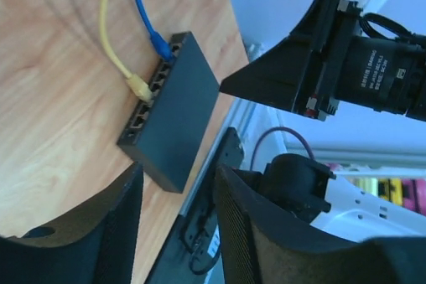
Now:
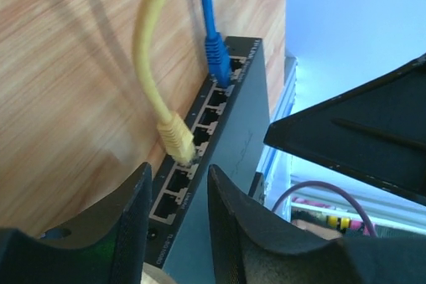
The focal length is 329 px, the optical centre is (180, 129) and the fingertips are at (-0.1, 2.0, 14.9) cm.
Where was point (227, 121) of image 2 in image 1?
[170, 78]
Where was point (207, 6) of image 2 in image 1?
[145, 19]
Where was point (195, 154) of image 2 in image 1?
[152, 95]
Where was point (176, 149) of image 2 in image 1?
[138, 91]
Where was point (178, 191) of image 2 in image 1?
[143, 113]
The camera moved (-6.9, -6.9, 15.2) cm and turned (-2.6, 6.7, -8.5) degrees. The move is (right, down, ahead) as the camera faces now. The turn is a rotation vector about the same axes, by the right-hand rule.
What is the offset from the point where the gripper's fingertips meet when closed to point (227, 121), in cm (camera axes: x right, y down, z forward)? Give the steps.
In image 1: (170, 78)
Lens distortion: small
Corrected for the turn = (170, 78) rotated by (2.6, -6.7, 8.5) degrees = (140, 58)
Parallax in x = 140 - 227 = -87 px
Pixels from centre = 140 - 180 = -40 px
Depth = (focal length * move right - pixels from centre * move ahead) / parallax = (329 * (-6.9) - (-40) * 15.2) / (-87) = (-2270.1 - (-608)) / (-87) = -1662.1 / (-87) = 19.1 cm
Right of the camera = (x - centre x) * depth / focal length = (227 - 180) * 19.1 / 329 = 2.7 cm
Down from the camera = (y - centre y) * depth / focal length = (121 - 129) * 19.1 / 329 = -0.5 cm
From the fingertips = (right, down, depth) - fingertips = (2.7, -0.5, 19.1) - (-0.1, 2.0, 14.9) = (2.8, -2.5, 4.2) cm
Between the fingers? no
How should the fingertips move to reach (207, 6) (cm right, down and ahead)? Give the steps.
In image 1: (145, 19)
Lens distortion: small
Corrected for the turn = (145, 19) rotated by (2.6, -6.7, 8.5) degrees = (123, -7)
Parallax in x = 123 - 207 = -84 px
Pixels from centre = 123 - 180 = -57 px
Depth = (focal length * move right - pixels from centre * move ahead) / parallax = (329 * (-6.9) - (-57) * 15.2) / (-84) = (-2270.1 - (-866.4)) / (-84) = -1403.7 / (-84) = 16.7 cm
Right of the camera = (x - centre x) * depth / focal length = (207 - 180) * 16.7 / 329 = 1.4 cm
Down from the camera = (y - centre y) * depth / focal length = (6 - 129) * 16.7 / 329 = -6.2 cm
From the fingertips = (right, down, depth) - fingertips = (1.4, -6.2, 16.7) - (-0.1, 2.0, 14.9) = (1.5, -8.2, 1.8) cm
Between the fingers? no
